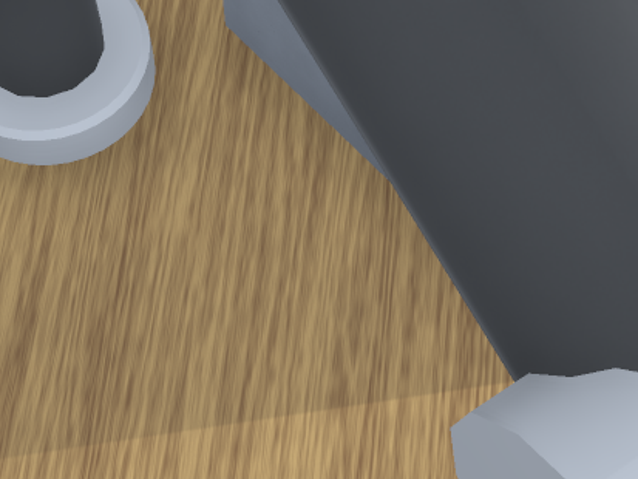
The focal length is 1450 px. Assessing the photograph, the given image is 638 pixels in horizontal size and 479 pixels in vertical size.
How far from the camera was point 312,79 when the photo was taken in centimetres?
82.0

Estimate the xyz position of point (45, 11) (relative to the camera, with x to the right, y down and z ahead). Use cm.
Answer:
(-13.9, -11.6, 74.7)

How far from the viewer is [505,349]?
0.301 meters

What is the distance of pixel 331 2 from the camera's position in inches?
11.53

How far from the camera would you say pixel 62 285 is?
0.797 m

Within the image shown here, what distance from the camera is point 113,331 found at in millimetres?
785

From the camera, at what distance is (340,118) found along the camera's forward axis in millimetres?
824

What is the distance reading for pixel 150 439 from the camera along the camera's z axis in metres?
0.757

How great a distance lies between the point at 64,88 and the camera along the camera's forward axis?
81.0 cm

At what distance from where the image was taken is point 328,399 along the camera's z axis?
2.514 feet
